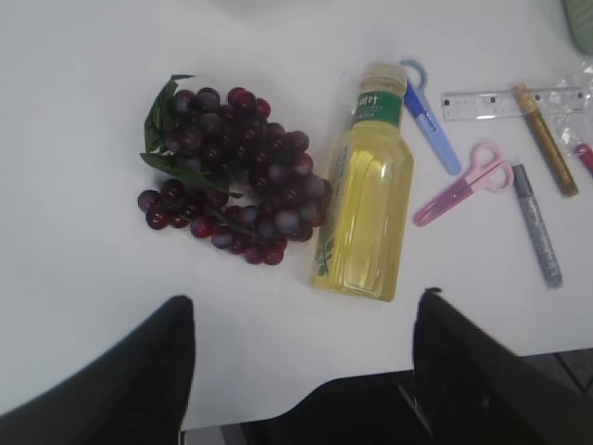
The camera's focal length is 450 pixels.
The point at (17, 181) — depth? 13.8in
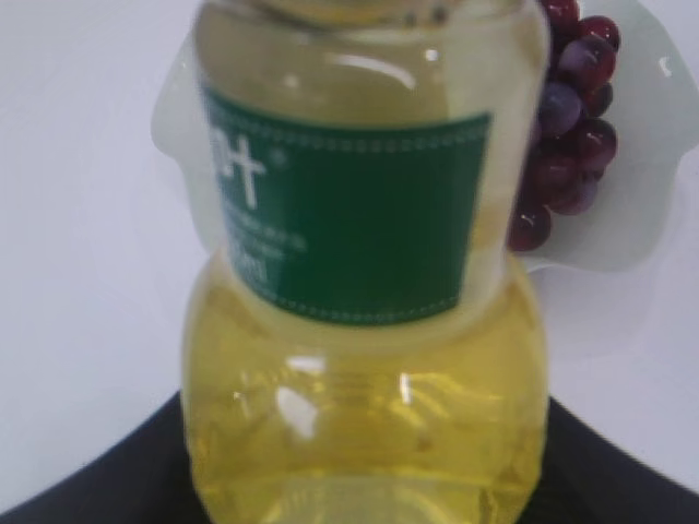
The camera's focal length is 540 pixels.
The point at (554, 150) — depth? 7.3in
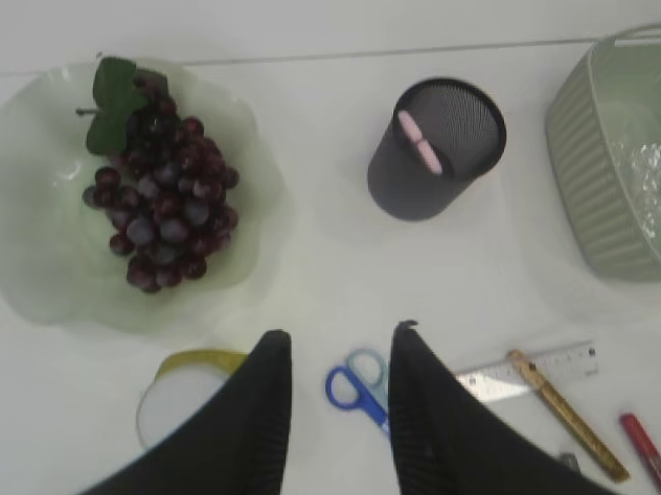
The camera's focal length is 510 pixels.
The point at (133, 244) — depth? 15.1in
